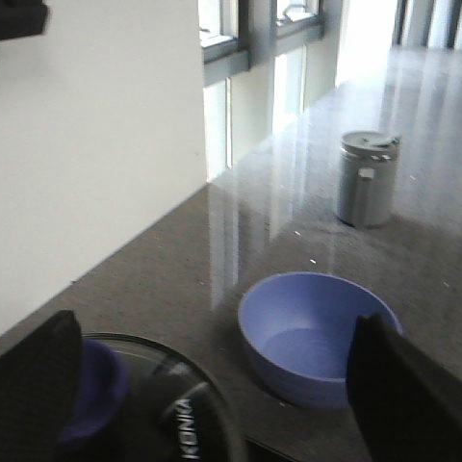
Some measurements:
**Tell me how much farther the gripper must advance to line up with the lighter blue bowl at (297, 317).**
About 33.8 cm, forward only.

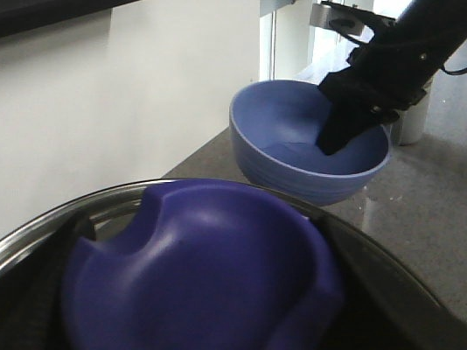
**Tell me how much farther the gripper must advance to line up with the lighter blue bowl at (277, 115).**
About 34.6 cm, forward only.

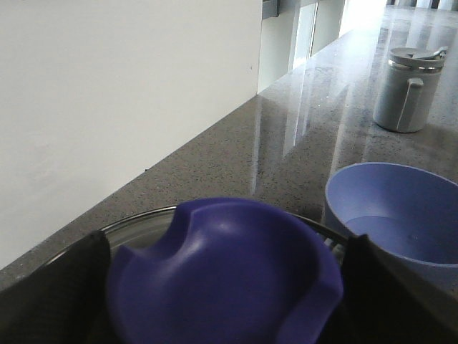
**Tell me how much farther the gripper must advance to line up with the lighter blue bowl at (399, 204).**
About 25.3 cm, forward only.

